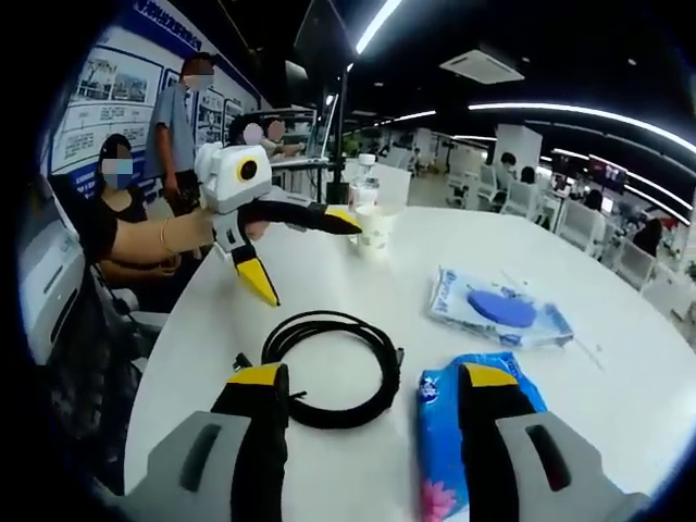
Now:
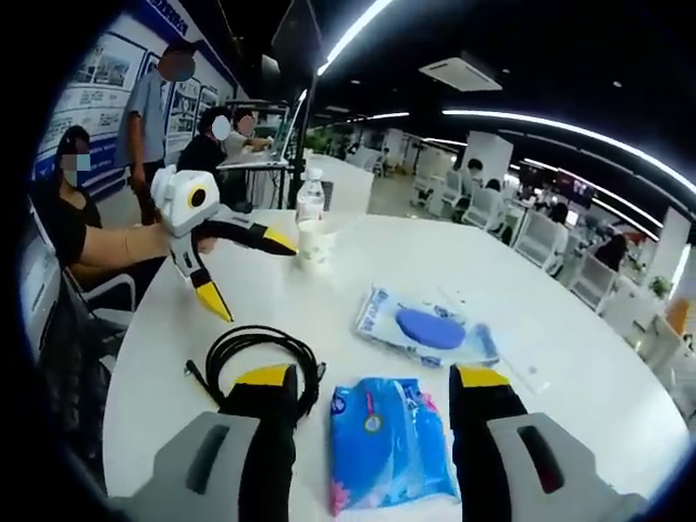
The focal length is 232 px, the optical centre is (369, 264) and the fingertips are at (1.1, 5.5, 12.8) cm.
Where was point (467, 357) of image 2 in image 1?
[543, 334]
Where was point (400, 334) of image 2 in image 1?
[475, 314]
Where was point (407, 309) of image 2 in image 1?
[476, 290]
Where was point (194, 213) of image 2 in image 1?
[243, 188]
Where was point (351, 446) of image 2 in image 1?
[447, 438]
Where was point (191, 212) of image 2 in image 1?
[240, 186]
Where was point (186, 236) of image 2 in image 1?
[232, 213]
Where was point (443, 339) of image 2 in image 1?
[516, 318]
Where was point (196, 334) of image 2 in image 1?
[244, 325]
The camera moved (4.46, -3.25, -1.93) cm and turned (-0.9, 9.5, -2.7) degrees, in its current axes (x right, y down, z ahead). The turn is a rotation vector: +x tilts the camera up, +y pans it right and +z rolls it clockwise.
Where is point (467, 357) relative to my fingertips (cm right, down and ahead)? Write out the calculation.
Same point in image 1: (543, 334)
Lens distortion: too large to triangulate
Estimated depth ~ 27.9 cm
Right of the camera ~ 13.5 cm
Down from the camera ~ 12.7 cm
From the fingertips = (right, down, depth) - fingertips = (13.5, 12.7, 27.9) - (1.1, 5.5, 12.8) = (12.4, 7.2, 15.1) cm
Is that point where the fingertips would close? no
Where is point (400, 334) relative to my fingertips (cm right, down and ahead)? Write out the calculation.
Same point in image 1: (475, 314)
Lens distortion: too large to triangulate
Estimated depth ~ 31.5 cm
Right of the camera ~ 4.5 cm
Down from the camera ~ 9.9 cm
From the fingertips = (right, down, depth) - fingertips = (4.5, 9.9, 31.5) - (1.1, 5.5, 12.8) = (3.4, 4.4, 18.7) cm
Is that point where the fingertips would close? no
